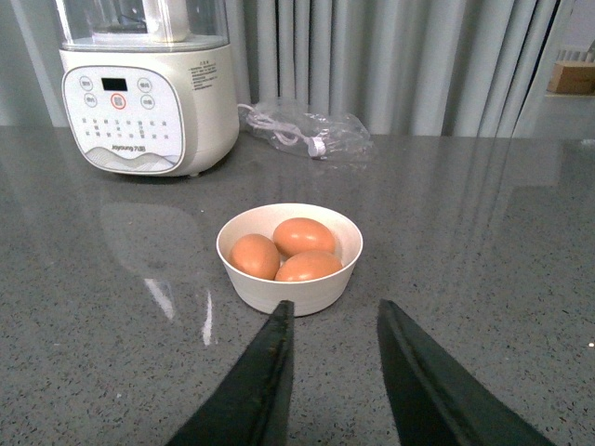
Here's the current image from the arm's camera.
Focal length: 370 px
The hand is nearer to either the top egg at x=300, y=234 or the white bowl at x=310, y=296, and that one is the white bowl.
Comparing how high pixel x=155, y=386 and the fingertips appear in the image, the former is lower.
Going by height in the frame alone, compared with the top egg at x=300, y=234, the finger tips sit lower.
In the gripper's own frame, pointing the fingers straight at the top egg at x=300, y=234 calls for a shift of 0.6 cm left and 9.9 cm down.
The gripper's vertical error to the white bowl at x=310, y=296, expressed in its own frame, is 11.0 cm down.
